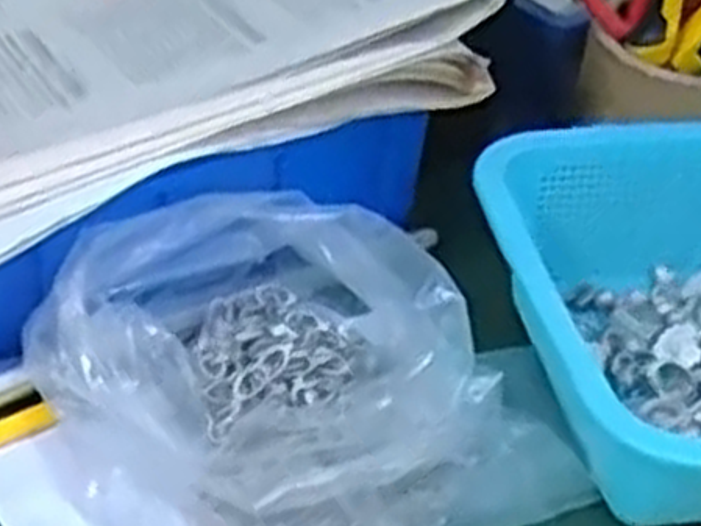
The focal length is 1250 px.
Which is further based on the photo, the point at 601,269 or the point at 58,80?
the point at 601,269

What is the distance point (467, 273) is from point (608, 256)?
6.4cm

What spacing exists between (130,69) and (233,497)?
169 mm

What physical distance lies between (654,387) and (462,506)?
109mm

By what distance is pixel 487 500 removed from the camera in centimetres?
46.9

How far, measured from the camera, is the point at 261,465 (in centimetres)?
45.1

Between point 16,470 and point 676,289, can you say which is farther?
point 676,289

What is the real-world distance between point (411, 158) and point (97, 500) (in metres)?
0.209

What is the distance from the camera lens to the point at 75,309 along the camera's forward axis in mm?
441

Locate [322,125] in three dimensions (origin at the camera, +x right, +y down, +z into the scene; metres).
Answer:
(-0.011, -0.054, 0.501)

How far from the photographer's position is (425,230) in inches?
23.15

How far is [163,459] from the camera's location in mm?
452

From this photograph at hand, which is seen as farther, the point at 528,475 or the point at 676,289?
the point at 676,289

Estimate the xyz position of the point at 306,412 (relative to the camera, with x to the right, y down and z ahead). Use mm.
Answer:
(-16, 56, 460)

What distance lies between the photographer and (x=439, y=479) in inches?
18.40

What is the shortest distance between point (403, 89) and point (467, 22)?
0.122 ft

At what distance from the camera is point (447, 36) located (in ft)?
1.665

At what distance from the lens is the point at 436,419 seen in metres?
0.459

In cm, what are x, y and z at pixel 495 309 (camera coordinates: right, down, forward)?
(6.6, 2.2, 57.6)

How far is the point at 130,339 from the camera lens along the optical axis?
1.507ft

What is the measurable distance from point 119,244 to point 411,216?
0.163 meters
